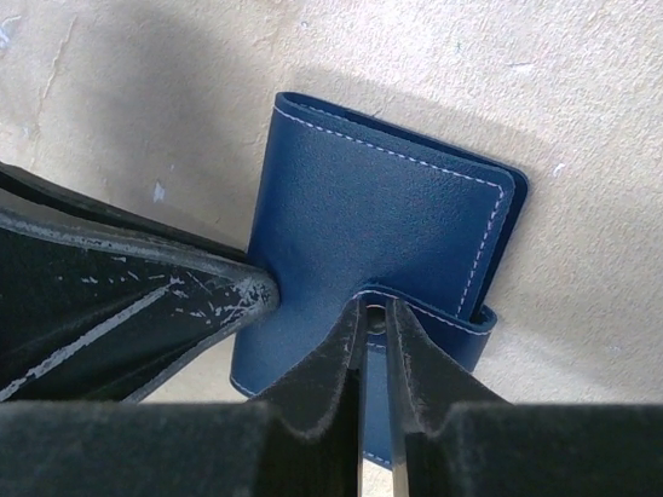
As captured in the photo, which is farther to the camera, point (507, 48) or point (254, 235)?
point (254, 235)

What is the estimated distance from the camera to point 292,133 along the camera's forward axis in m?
0.16

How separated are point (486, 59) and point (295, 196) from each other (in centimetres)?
6.7

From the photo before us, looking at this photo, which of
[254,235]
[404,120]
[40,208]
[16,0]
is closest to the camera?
[40,208]

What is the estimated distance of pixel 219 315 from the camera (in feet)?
0.52

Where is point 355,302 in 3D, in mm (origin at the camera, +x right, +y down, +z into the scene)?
(7, 15, 142)

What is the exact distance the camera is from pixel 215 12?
165mm

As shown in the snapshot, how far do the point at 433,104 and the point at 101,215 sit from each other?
0.10 metres

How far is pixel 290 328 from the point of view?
17.7 cm

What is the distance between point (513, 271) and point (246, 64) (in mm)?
103

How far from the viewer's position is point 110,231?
13.6cm

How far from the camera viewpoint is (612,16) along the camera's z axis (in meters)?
0.12

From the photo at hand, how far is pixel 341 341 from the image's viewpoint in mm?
108

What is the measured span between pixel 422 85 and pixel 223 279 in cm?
7.9

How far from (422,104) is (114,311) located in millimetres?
100

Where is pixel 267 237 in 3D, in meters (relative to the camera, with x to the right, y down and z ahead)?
(-0.020, -0.003, 0.171)

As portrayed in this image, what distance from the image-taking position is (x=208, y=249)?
0.17 meters

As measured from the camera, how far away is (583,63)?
12.5 cm

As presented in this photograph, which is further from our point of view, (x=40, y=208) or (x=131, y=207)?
(x=131, y=207)

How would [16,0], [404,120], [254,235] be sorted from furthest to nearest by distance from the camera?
1. [16,0]
2. [254,235]
3. [404,120]

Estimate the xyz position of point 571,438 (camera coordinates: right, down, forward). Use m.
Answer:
(0.015, 0.012, 0.031)

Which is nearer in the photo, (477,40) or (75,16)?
(477,40)

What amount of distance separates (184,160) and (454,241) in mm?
101
